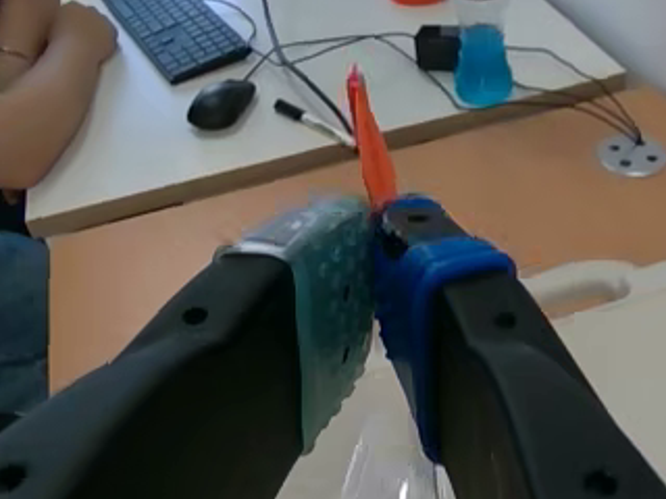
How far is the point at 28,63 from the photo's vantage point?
1104 millimetres

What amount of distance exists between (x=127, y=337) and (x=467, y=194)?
0.351 metres

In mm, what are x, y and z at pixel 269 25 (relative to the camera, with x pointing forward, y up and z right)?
(1157, 315, -88)

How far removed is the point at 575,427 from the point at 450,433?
3.1 cm

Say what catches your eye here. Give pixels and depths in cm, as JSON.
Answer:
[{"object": "keyboard", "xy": [165, 19], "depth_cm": 118.9}, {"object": "bottle", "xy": [481, 34], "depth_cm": 91.1}]

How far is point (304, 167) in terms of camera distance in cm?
91.5

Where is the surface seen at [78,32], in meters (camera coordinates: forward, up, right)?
(1.124, 0.290, -0.335)

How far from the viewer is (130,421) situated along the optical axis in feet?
0.251

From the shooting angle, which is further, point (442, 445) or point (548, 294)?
point (548, 294)

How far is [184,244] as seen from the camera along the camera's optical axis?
835mm

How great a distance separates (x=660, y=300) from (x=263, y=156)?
23.07 inches

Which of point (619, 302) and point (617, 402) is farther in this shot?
point (619, 302)

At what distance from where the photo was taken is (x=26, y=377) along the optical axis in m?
1.140

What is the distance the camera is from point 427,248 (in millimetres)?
108

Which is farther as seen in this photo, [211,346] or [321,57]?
[321,57]

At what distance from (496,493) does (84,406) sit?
0.128 feet

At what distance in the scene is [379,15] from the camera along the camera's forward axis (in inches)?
44.96

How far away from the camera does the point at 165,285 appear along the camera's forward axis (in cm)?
79.2
